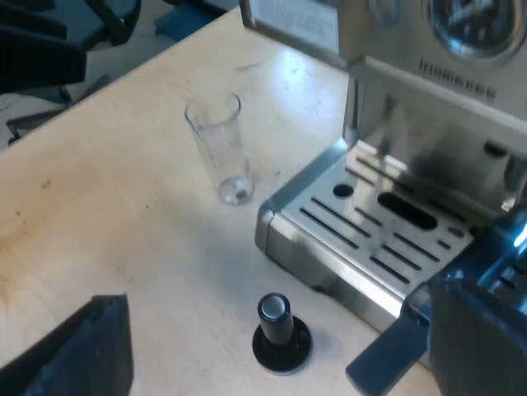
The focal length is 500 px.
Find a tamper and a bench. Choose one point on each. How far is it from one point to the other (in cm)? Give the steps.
Tamper: pixel (279, 334), depth ≈ 38.9 cm
Bench: pixel (124, 206), depth ≈ 55.6 cm
Difference across the image ≈ 19.5 cm
Depth difference = 55.6 − 38.9 = 16.7 cm
Distance = √(difference across the image² + depth difference²) = √(19.5² + 16.7²) = 25.7 cm
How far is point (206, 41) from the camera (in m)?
0.745
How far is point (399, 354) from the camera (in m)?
0.253
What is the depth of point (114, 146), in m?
0.622
